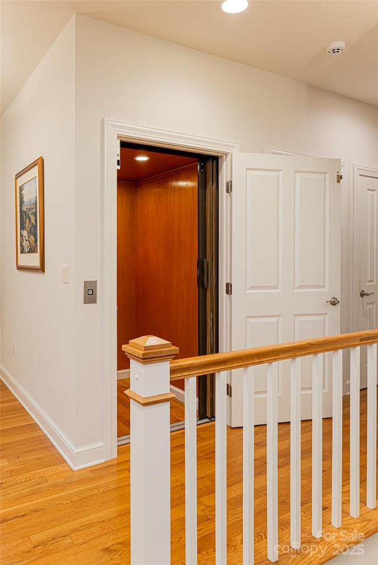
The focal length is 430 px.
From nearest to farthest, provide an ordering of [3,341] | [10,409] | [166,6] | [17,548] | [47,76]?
[17,548] < [166,6] < [47,76] < [10,409] < [3,341]

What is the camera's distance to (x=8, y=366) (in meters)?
4.05

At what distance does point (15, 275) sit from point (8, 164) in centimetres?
101

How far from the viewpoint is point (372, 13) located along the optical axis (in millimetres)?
2445

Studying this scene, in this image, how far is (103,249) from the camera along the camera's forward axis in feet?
8.38

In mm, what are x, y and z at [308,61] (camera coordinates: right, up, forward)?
(835, 1556, 3012)

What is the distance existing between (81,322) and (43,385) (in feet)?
2.87

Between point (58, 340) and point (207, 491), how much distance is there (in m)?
1.31

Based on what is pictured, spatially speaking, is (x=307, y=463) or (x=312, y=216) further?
(x=312, y=216)

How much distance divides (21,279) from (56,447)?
1.50 m

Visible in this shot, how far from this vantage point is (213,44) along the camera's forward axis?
2.77m

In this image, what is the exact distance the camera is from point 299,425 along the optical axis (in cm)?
168

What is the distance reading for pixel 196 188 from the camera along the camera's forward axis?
368 cm

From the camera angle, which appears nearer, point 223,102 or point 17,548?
point 17,548

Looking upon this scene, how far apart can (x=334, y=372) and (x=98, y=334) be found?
1.38 meters

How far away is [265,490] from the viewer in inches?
87.4

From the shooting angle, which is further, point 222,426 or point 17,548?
point 17,548

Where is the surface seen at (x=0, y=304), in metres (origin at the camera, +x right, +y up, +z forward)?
(-1.90, -0.22, 4.32)

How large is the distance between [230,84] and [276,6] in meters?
0.71

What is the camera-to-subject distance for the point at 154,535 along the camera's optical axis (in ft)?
4.28

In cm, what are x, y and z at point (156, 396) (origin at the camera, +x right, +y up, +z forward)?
(-10, -35, 130)

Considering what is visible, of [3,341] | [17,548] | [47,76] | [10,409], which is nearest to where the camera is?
[17,548]

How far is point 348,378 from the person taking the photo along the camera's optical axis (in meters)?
3.81
